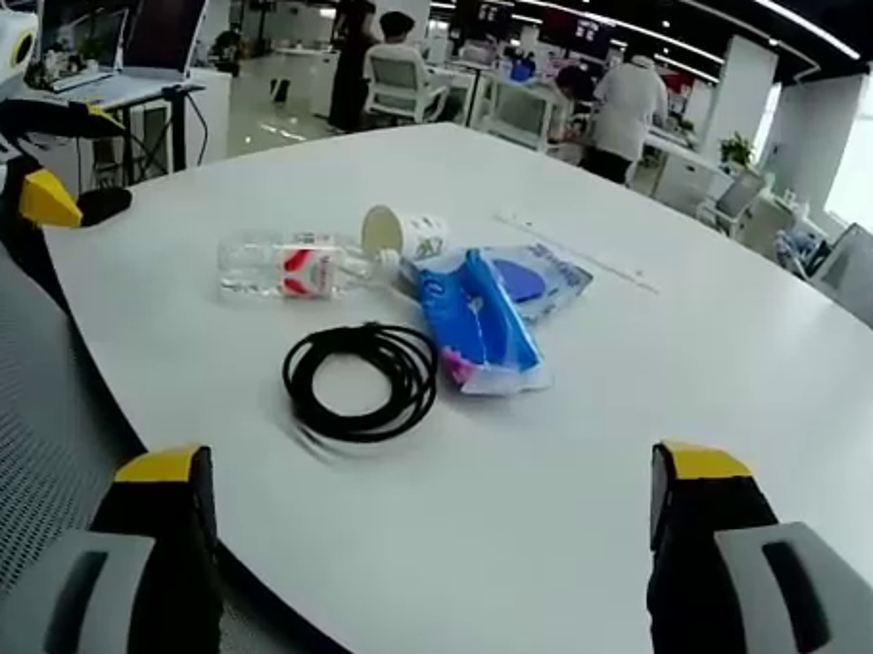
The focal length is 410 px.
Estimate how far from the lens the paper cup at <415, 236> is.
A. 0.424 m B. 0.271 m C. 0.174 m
A. 0.424 m
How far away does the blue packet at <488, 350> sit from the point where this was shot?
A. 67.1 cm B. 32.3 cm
B. 32.3 cm
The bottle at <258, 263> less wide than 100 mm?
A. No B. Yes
B. Yes
